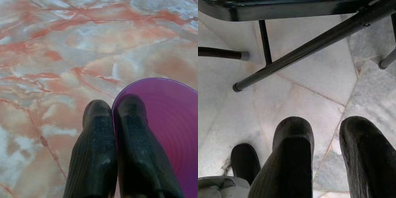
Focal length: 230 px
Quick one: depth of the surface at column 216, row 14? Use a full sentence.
The camera is separated from the surface at column 216, row 14 by 21 cm.
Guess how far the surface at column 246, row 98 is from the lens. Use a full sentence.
The surface at column 246, row 98 is at a depth of 64 cm.
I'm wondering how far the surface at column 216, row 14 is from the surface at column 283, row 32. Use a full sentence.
The surface at column 283, row 32 and the surface at column 216, row 14 sit about 45 cm from each other.
